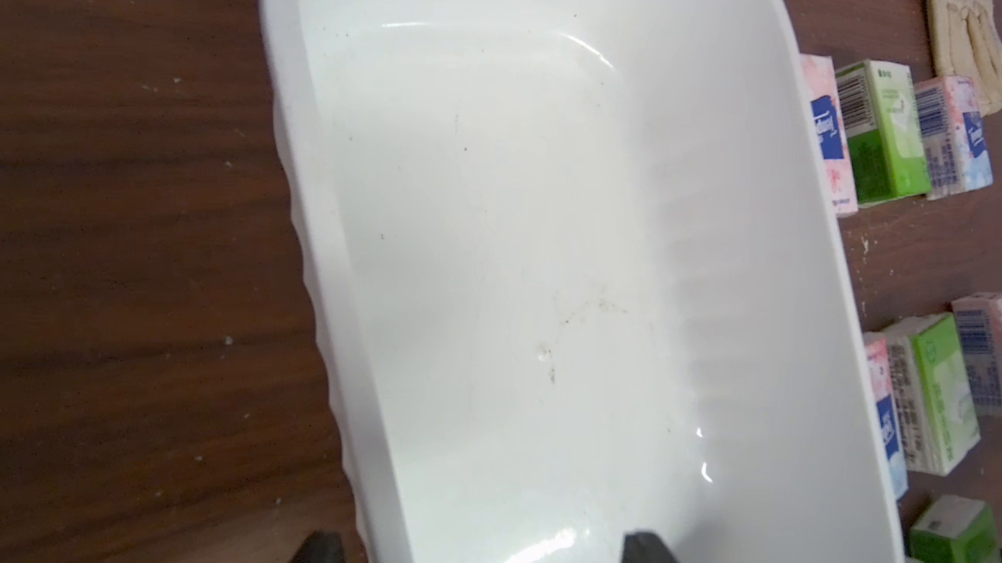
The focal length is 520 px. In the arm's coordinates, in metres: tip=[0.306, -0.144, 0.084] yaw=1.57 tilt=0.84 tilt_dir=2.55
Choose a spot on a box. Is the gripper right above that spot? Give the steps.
Box: at (877, 95)
Where the gripper would land: (376, 476)
Gap right in the picture: about 0.271 m
Gap up in the picture: about 0.167 m
Picture right, in the arm's axes = (cos(yaw), sin(yaw)) = (cos(1.57), sin(1.57)) = (0.001, 1.000)
Picture up, in the arm's axes = (-sin(yaw), cos(yaw)) = (-1.000, 0.001)
Move = gap right * picture right + gap up * picture up = 0.271 * (0.001, 1.000) + 0.167 * (-1.000, 0.001) = (-0.167, 0.271) m
Goal = tip + move = (0.306, -0.144) + (-0.167, 0.271) = (0.139, 0.127) m
Distance to move = sqrt((-0.167)^2 + 0.271^2) = 0.318 m
Lined up (within 0.02 m)? 0.318 >= 0.02, so no
